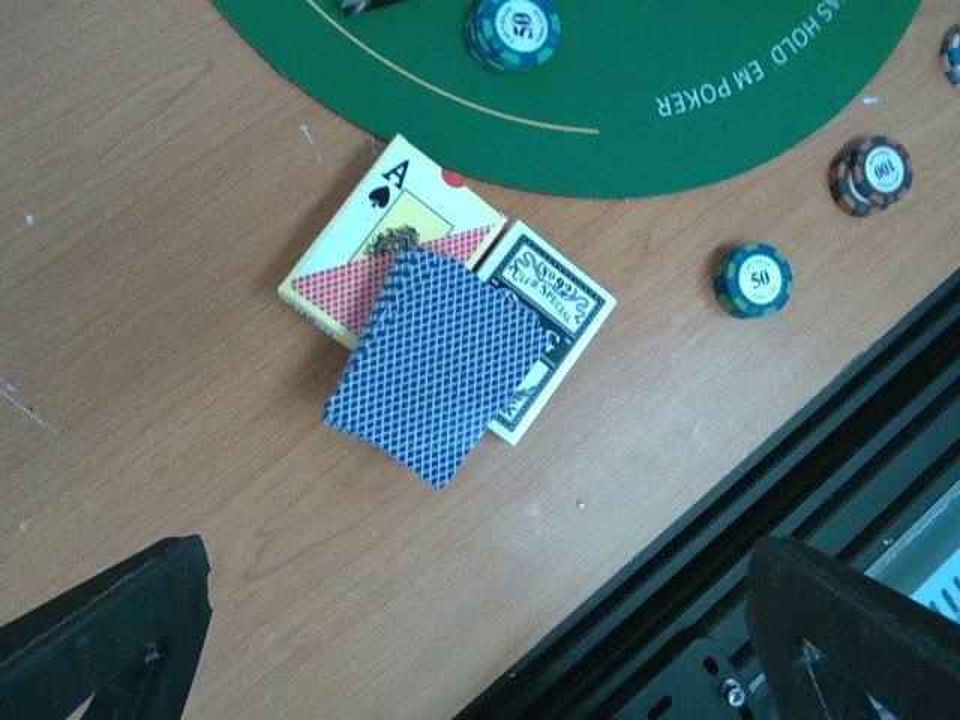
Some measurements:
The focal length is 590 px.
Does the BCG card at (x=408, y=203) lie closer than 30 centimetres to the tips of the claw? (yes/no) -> yes
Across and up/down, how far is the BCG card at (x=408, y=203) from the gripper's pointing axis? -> left: 3.2 centimetres; up: 2.4 centimetres
